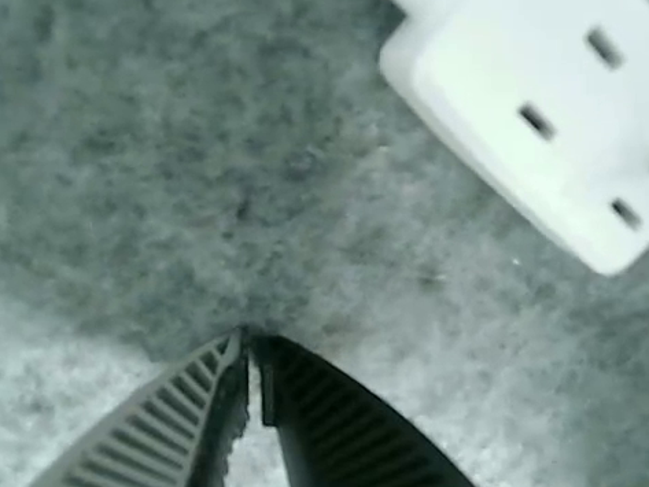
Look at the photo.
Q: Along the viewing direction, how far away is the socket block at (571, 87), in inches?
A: About 3.1 inches from the camera.
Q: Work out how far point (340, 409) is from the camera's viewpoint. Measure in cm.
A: Maybe 9.7 centimeters.
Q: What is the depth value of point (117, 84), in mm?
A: Maybe 82 millimeters.
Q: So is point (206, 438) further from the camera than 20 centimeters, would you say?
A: no
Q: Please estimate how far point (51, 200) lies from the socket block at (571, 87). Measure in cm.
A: roughly 7.1 centimeters
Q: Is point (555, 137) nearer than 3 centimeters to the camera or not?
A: no
